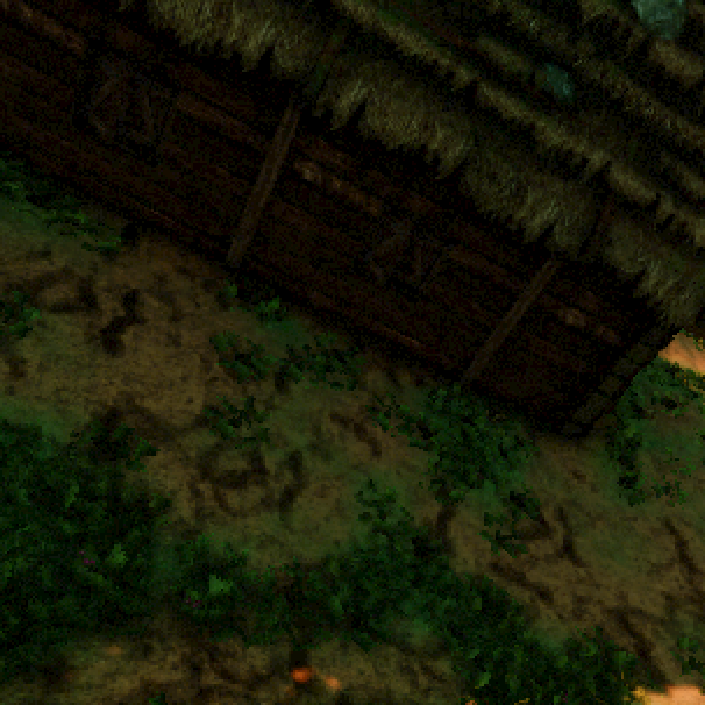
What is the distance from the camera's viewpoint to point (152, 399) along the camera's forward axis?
30.6 feet

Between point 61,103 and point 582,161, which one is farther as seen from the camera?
point 61,103

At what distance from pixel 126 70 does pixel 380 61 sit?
10.4ft

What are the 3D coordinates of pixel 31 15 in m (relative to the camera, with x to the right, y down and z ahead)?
(-3.67, -3.92, 10.32)

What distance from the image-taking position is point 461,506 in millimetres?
10092

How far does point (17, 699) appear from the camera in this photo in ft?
19.6

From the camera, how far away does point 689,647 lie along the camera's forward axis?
867cm

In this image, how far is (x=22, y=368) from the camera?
351 inches

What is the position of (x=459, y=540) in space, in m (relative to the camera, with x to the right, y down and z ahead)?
(1.44, 2.53, 9.59)

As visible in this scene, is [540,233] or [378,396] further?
[378,396]

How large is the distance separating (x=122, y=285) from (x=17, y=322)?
1.51m

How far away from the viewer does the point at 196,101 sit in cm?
1050

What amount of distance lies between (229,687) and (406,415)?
16.9 ft

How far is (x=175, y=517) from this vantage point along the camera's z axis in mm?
8235

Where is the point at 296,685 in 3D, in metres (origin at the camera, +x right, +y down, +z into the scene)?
(-0.51, 3.17, 6.94)

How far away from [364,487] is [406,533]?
2.75 feet

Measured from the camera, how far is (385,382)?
11361 mm

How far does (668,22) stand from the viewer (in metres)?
10.2

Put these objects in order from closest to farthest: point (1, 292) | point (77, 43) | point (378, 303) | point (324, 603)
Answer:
point (324, 603) → point (1, 292) → point (77, 43) → point (378, 303)

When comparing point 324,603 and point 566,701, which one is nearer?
point 566,701

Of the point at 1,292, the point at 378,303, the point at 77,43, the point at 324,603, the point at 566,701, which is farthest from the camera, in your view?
the point at 378,303

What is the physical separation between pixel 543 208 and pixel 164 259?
209 inches

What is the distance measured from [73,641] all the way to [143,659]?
602mm
